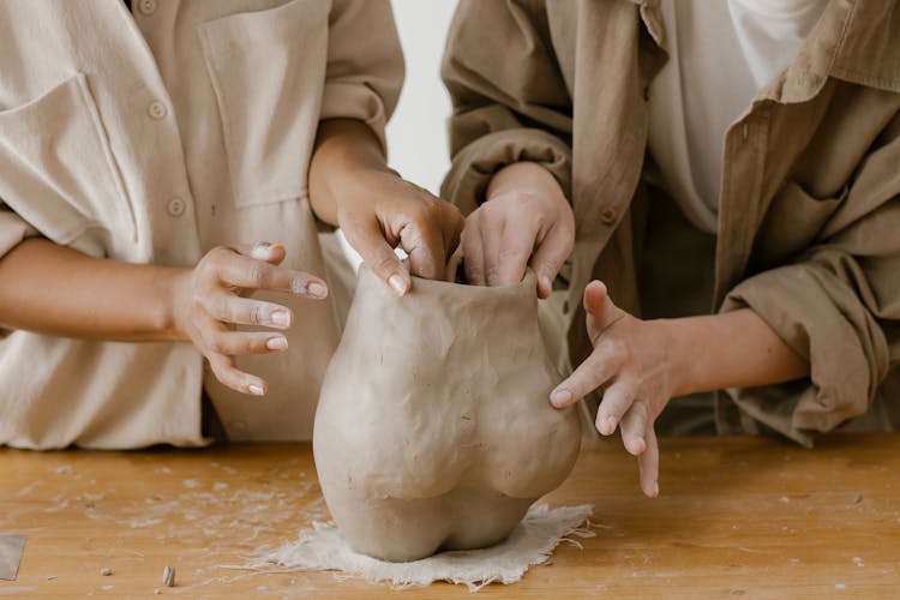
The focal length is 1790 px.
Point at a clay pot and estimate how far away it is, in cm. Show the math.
Location: (438, 419)
Endpoints: (397, 558), (479, 287)
Size in pixels = sqrt((479 - 397)**2 + (558 - 287)**2) = 283 px
Real size ~ 20.9 cm
Distance from the camera = focal length * real size / size in pixels = 1790 * 20.9 / 283 = 132.2 cm
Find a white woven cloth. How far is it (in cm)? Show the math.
Location: (442, 564)
Endpoints: (252, 567), (593, 535)
Size in pixels = sqrt((593 - 252)**2 + (567 - 535)**2) = 342 px
Real size ~ 26.1 cm
Distance from the camera = focal length * real size / size in pixels = 1790 * 26.1 / 342 = 136.6 cm
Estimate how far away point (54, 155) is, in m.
1.478
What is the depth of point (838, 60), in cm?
148.9
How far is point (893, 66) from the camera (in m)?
1.509
